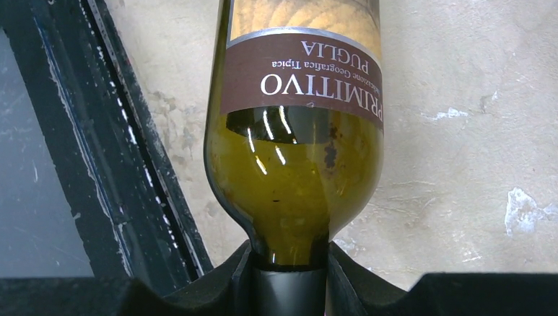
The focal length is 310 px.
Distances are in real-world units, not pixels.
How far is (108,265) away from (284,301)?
29.2cm

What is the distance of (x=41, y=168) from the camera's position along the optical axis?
0.359 meters

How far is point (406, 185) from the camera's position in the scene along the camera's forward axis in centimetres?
22.7

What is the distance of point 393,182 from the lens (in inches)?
9.05

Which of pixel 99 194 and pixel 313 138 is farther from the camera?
pixel 99 194

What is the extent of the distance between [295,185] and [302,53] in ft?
0.143

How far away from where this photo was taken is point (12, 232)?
1.252ft

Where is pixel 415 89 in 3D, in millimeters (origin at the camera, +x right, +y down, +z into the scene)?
(99, -49, 222)

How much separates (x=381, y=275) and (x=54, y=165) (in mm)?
353

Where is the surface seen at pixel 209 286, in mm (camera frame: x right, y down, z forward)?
(-18, 33, 81)

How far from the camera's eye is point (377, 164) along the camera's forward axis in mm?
116

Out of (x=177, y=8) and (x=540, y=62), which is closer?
(x=540, y=62)

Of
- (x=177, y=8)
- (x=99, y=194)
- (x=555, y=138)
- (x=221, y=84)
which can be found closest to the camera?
(x=221, y=84)

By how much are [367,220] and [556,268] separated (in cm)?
12.5

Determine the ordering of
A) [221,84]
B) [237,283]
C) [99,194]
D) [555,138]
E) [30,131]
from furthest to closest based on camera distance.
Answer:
[30,131] > [99,194] > [555,138] > [221,84] > [237,283]

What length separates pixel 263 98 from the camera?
0.336 feet

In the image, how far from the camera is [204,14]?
28.5cm

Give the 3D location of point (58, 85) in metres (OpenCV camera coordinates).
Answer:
(-0.235, -0.077, 0.344)

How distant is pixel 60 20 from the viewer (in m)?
0.344

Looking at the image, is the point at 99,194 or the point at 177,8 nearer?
the point at 177,8

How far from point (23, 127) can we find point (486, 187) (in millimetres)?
464

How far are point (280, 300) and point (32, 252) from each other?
0.395 meters

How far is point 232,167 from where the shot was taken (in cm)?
10.7
